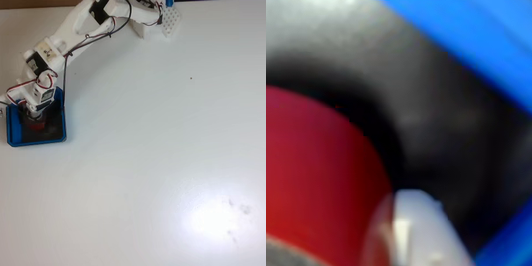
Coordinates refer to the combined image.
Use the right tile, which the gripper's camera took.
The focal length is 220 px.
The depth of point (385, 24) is 11cm.
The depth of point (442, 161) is 13cm.
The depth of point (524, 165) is 14cm.
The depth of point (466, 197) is 14cm.
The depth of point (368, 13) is 11cm.
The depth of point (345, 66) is 11cm.
